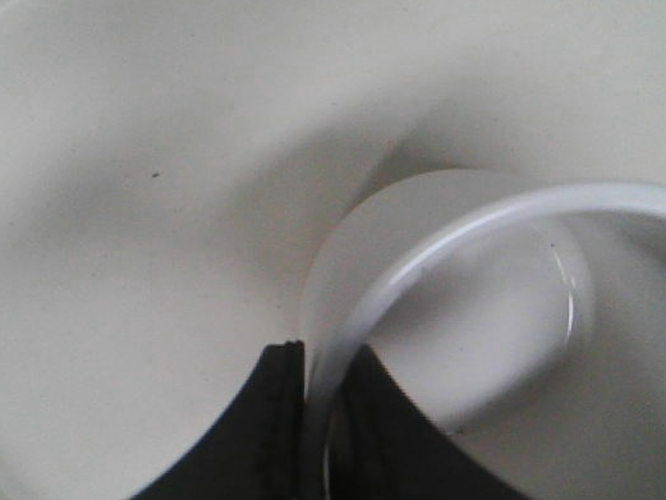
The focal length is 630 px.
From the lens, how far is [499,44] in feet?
0.608

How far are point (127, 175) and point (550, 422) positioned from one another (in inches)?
5.36

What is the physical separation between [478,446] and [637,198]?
4.27 inches

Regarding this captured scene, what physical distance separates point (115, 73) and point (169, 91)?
0.61 inches

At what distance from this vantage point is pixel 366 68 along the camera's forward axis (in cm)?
18.2

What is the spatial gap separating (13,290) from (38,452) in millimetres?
46

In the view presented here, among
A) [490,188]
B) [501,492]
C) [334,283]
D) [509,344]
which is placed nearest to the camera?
[501,492]

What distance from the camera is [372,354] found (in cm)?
11.0

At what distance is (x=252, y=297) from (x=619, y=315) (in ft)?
0.325

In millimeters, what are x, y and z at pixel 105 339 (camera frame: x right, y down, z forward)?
(-65, 26, 179)

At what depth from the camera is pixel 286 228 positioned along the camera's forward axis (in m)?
0.182

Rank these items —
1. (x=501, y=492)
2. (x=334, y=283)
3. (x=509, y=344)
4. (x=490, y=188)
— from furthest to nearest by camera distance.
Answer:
1. (x=509, y=344)
2. (x=490, y=188)
3. (x=334, y=283)
4. (x=501, y=492)

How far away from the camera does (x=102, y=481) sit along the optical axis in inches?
7.12

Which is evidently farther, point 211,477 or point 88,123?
point 88,123

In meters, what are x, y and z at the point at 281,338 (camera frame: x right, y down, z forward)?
(-0.015, 0.026, 0.184)

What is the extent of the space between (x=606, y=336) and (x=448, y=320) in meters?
0.041

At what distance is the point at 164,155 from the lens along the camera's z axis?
17.7 cm

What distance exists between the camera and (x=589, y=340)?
0.175 m

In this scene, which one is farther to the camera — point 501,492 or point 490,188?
point 490,188

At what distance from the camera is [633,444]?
158 millimetres

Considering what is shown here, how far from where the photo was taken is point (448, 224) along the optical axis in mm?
93

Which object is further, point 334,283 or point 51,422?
point 51,422

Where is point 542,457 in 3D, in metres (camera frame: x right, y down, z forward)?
(0.056, 0.055, 0.171)
